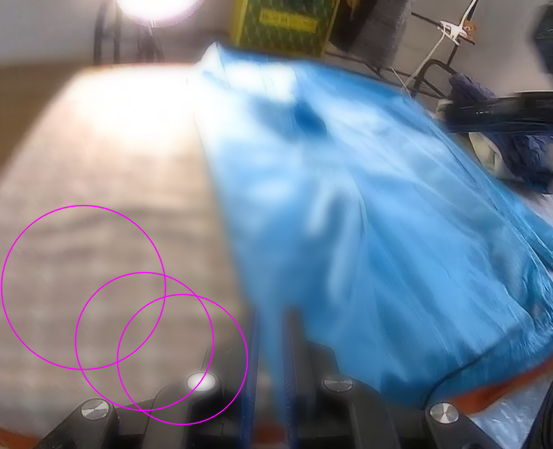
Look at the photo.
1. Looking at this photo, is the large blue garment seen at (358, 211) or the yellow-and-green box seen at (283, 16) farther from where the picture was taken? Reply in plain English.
Ranking the large blue garment seen at (358, 211) and the yellow-and-green box seen at (283, 16) by depth, the farther comes out as the yellow-and-green box.
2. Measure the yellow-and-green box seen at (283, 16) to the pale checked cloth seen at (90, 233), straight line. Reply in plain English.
The estimated distance from the pale checked cloth seen at (90, 233) to the yellow-and-green box seen at (283, 16) is 106.0 cm.
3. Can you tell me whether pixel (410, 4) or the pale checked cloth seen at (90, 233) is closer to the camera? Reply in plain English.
Between pixel (410, 4) and the pale checked cloth seen at (90, 233), the lens is nearest to the pale checked cloth seen at (90, 233).
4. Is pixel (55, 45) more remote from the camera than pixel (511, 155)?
yep
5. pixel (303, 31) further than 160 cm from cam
nope
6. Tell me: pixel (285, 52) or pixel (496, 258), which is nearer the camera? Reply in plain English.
Weighing pixel (285, 52) against pixel (496, 258) for camera distance, the nearer is pixel (496, 258).
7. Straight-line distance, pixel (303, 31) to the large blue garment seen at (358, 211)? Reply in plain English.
A straight line from pixel (303, 31) to the large blue garment seen at (358, 211) would be 98.0 cm long.
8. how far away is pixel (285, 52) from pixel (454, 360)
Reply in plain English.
Pixel (285, 52) lies at a distance from pixel (454, 360) of about 116.2 cm.
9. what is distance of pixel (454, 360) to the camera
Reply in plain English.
Along the camera's viewing axis, pixel (454, 360) is 27.4 cm out.
